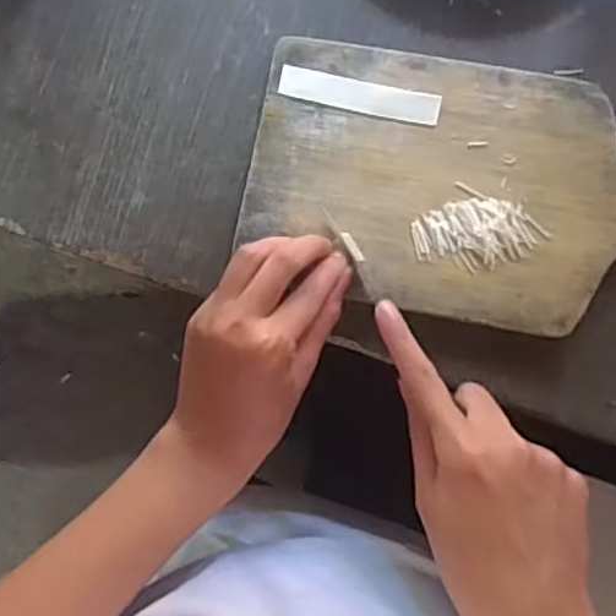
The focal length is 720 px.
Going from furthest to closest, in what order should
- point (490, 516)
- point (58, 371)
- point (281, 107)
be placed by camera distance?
point (58, 371) > point (281, 107) > point (490, 516)

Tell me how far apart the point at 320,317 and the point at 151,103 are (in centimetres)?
18.4

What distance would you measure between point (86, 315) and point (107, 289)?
2.69 inches

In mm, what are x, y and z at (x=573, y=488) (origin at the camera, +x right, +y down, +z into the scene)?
(130, 88, 395)

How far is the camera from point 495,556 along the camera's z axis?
1.232 ft

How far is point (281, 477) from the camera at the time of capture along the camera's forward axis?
77.4 cm

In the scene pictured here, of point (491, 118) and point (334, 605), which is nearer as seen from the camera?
point (334, 605)

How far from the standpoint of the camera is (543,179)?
46.1 cm

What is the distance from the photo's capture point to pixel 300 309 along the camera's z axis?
16.32 inches

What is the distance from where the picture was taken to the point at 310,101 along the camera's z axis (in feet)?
1.485

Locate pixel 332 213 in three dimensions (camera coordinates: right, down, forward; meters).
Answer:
(0.014, -0.060, 0.453)

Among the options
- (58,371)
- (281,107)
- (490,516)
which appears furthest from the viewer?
(58,371)

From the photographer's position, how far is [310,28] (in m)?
0.468

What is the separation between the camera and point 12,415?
1.434 m

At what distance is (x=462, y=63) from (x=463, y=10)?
0.045 metres

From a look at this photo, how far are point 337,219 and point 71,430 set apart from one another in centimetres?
118.0

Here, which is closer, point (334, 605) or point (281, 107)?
point (334, 605)

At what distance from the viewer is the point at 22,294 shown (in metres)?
1.387

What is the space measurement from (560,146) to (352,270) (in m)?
0.150

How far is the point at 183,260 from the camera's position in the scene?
18.21 inches

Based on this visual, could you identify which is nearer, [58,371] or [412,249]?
[412,249]

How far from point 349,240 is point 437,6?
170 mm

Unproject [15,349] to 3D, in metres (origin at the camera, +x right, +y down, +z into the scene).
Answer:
(-0.595, 0.084, 1.405)
